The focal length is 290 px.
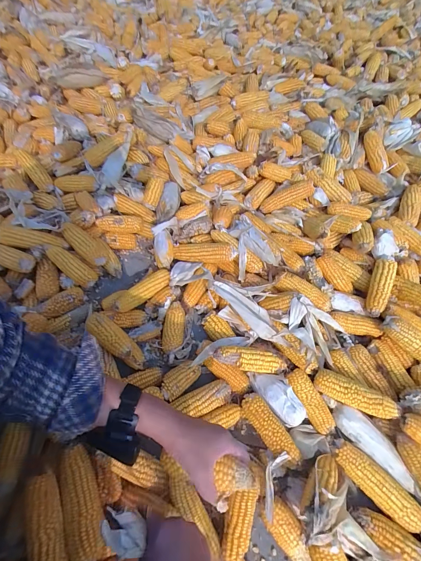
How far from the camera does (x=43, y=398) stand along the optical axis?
326mm

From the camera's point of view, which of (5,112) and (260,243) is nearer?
(260,243)

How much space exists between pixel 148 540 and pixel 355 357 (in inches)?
20.82

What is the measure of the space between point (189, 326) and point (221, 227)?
0.887ft

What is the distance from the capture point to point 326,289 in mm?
684

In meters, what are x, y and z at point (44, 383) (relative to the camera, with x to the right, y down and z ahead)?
(-0.190, 0.119, 0.328)

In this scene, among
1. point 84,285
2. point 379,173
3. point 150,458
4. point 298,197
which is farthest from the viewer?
point 379,173

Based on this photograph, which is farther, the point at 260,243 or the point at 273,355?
the point at 260,243

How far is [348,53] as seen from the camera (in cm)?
162.6

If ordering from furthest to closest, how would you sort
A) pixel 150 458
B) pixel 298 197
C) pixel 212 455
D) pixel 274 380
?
pixel 298 197
pixel 274 380
pixel 150 458
pixel 212 455

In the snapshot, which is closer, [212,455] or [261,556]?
[212,455]

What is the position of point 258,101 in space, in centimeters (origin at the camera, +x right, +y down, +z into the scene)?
(19.5, -73.6, 117.3)

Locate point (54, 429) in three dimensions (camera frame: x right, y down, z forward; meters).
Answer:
(-0.183, 0.174, 0.336)

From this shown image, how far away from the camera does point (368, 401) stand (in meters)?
0.56

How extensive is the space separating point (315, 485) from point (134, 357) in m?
0.40

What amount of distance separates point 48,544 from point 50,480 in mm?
81

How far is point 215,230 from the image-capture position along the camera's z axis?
75.5cm

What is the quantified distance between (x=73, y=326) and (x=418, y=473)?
0.73 meters

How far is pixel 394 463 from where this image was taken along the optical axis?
53.2 cm

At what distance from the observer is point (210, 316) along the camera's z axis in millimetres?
656

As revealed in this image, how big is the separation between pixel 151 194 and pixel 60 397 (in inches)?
24.60

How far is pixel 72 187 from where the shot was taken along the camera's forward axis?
2.728 feet

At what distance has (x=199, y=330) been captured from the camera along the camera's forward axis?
0.69 meters
